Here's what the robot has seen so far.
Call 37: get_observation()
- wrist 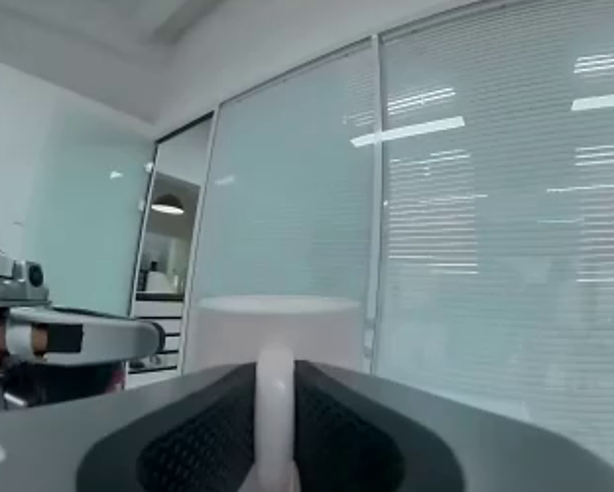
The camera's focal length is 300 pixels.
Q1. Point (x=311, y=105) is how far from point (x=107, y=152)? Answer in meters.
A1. 2.02 metres.

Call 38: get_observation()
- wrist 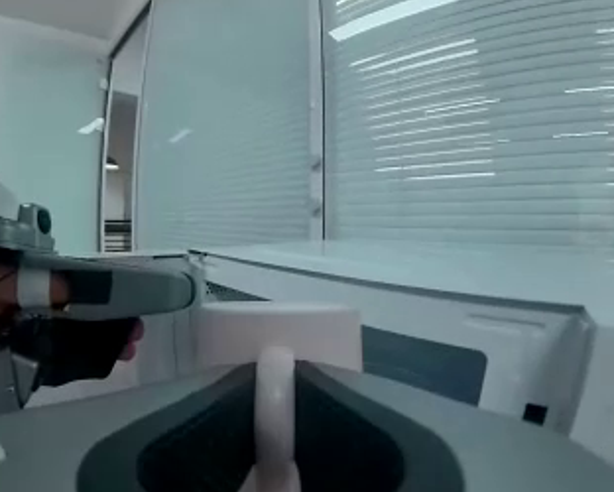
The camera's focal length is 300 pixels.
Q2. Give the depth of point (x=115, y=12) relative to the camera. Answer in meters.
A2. 1.89 metres.

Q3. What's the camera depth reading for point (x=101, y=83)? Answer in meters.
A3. 2.05 metres.

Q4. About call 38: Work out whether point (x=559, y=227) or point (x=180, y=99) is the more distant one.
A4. Point (x=180, y=99).

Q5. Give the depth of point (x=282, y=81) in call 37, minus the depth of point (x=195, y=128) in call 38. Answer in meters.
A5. 0.63 metres.

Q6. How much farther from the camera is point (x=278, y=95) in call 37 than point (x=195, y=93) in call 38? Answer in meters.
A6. 0.63 metres.

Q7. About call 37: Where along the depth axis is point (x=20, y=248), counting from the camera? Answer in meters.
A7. 1.78 metres.

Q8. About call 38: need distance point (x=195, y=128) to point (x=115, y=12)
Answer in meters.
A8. 2.29 metres.

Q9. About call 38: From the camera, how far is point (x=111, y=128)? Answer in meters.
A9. 2.16 metres.

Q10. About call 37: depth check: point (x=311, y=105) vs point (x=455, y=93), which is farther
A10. Point (x=311, y=105).

